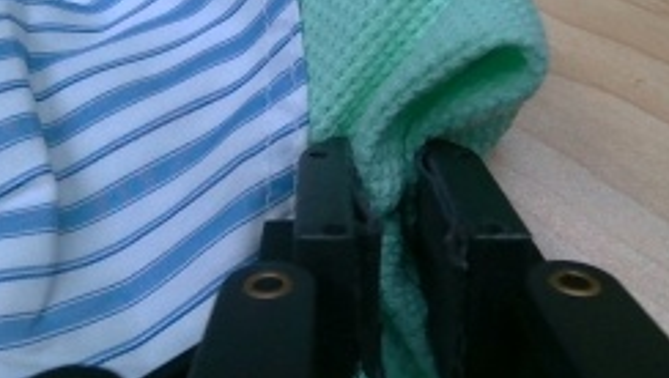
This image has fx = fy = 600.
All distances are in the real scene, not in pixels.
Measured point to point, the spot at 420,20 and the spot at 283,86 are 1.1 inches apart.
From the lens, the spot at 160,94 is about 4.4 inches away.
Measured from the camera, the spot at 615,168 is 4.6 inches away.
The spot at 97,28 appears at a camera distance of 4.8 inches.
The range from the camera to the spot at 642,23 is 5.1 inches.
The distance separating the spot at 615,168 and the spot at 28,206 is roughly 4.2 inches.
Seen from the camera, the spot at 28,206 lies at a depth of 3.9 inches.
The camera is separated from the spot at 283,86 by 4.2 inches.
